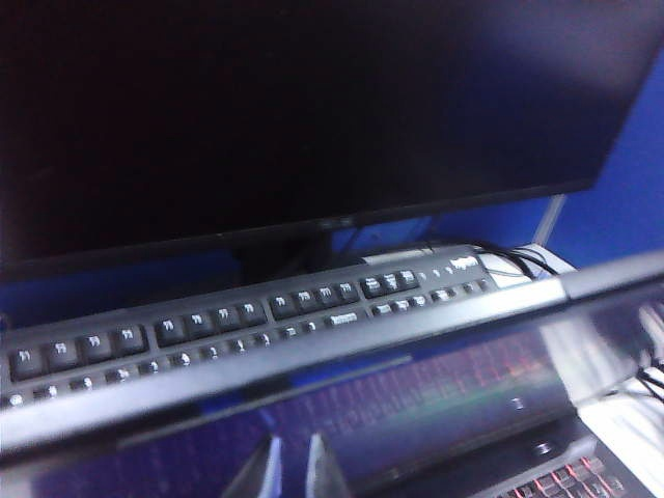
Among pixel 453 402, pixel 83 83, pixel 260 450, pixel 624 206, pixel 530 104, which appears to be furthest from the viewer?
pixel 624 206

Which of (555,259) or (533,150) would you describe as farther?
(555,259)

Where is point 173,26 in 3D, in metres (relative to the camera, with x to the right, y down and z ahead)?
(-0.074, -0.099, 0.209)

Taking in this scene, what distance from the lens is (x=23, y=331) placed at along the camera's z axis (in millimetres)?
294

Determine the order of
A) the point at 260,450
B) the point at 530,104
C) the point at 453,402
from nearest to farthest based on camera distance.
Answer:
the point at 260,450
the point at 453,402
the point at 530,104

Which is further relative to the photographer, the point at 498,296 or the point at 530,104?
the point at 530,104

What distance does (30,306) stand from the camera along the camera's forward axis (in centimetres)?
38.9

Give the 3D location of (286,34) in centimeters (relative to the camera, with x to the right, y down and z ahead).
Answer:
(-2.7, -10.7, 23.6)

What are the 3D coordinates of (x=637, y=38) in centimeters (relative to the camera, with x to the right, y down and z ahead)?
(23.7, -16.9, 37.7)

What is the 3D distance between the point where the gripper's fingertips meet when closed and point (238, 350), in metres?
0.245

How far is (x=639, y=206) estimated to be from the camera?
62.6cm

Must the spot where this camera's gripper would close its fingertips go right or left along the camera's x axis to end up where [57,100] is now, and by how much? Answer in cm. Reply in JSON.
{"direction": "left", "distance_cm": 11.3}

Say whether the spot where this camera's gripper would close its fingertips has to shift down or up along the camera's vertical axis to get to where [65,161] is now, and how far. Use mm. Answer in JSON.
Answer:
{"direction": "up", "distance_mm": 79}

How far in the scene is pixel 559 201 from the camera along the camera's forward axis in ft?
2.376

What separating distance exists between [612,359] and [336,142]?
26.9cm

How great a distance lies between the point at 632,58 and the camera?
39.0 cm

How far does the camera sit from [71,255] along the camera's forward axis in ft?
0.819

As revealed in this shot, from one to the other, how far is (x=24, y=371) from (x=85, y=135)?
0.156 metres

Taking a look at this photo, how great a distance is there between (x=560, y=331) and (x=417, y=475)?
5.17 inches

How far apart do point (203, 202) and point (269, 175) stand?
41mm

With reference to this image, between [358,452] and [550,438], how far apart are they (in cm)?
17.6

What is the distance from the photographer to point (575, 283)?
10.21 inches

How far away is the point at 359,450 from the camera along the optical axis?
26.2 centimetres

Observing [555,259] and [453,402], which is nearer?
[453,402]

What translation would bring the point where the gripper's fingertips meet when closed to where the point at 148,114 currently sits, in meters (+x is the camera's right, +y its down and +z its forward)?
(-0.083, -0.103, 0.132)

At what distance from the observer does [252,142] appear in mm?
262

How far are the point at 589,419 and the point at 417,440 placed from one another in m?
0.198
